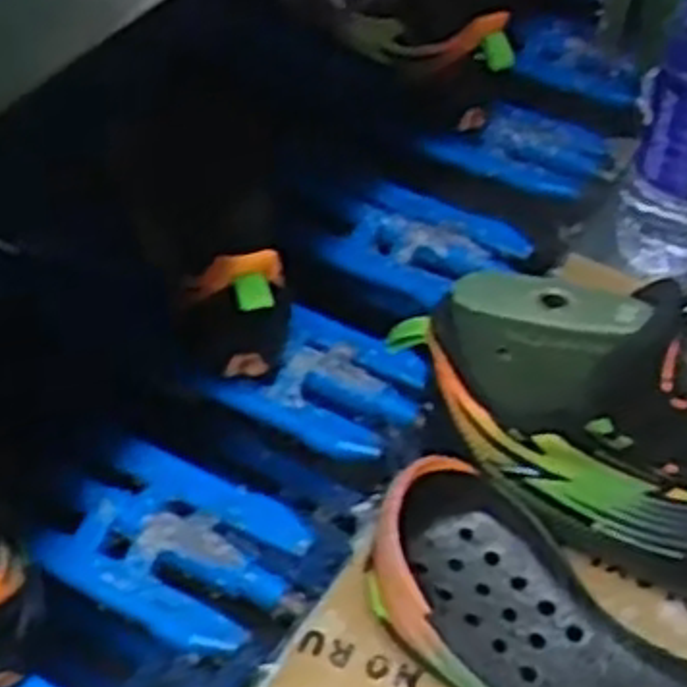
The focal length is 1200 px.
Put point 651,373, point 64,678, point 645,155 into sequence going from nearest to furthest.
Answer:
point 651,373
point 645,155
point 64,678

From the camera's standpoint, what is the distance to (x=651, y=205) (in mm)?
740

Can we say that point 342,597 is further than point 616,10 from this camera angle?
No

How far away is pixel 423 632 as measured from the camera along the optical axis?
1.705 feet

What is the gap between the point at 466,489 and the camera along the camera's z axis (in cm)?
56.1

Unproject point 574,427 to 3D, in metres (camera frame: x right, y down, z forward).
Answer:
(0.107, 0.039, 0.553)

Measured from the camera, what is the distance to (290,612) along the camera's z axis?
1.978ft

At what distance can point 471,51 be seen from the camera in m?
0.837

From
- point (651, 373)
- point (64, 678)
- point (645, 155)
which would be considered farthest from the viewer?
point (64, 678)

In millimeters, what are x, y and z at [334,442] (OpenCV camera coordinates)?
(-5, 56, 682)

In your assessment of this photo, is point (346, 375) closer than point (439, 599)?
No

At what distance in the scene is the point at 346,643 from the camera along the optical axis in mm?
547

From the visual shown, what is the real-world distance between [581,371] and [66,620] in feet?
1.407

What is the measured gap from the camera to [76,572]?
2.027 feet

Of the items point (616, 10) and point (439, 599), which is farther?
point (616, 10)

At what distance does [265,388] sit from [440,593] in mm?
197

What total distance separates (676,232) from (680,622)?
0.300 meters

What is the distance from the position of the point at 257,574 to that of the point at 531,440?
6.20 inches

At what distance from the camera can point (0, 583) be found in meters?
0.519

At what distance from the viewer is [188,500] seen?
645 mm

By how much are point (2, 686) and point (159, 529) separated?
0.111 meters

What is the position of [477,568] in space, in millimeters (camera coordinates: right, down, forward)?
(63, 105, 557)

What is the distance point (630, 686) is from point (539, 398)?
134 millimetres
